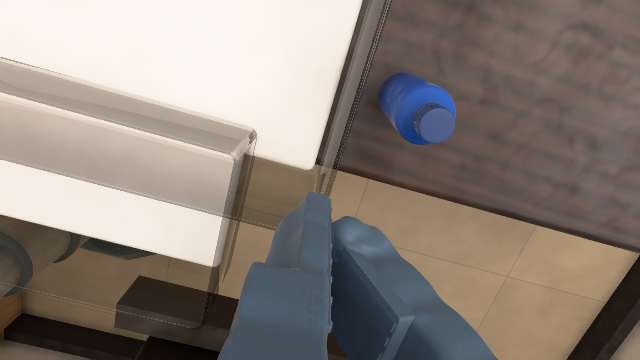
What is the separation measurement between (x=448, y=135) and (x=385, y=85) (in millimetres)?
114

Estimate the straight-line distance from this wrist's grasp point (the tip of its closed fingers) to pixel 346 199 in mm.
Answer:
1106

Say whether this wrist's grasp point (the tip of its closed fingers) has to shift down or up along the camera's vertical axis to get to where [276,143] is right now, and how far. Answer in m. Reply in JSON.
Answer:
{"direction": "up", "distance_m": 0.056}

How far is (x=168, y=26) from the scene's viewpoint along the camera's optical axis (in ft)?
1.048

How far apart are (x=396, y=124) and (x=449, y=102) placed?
0.039 m

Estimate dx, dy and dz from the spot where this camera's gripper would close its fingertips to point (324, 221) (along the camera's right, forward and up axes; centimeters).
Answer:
(0.0, -2.7, 0.7)

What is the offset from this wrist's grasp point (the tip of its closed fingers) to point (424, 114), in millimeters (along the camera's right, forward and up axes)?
(65, 85, 62)

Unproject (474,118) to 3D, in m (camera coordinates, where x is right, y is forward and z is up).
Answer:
(0.152, 0.363, 0.060)

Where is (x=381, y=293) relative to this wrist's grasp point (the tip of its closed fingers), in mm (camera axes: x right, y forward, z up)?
(16, -49, -10)

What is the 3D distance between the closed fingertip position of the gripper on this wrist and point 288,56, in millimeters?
221

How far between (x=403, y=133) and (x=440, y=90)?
3.8 centimetres

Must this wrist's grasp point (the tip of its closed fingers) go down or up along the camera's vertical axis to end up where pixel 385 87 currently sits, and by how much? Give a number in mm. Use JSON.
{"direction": "up", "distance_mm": 103}

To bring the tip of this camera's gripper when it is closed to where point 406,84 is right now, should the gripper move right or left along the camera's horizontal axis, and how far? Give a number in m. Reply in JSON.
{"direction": "right", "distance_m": 0.065}

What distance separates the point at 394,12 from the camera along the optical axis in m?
0.331

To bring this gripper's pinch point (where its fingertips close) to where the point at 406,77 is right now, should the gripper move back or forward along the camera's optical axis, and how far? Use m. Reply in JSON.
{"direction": "forward", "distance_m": 0.159}

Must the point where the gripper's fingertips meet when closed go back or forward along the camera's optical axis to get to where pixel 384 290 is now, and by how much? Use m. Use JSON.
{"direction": "back", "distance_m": 0.048}

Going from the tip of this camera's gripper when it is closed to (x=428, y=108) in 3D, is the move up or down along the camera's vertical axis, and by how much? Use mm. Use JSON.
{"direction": "up", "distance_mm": 67}

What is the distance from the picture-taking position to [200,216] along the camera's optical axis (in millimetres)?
385

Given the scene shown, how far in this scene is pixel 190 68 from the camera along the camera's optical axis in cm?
33.2

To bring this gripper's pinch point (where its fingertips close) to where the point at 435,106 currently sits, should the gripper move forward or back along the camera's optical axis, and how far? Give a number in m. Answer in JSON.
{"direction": "forward", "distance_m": 0.085}
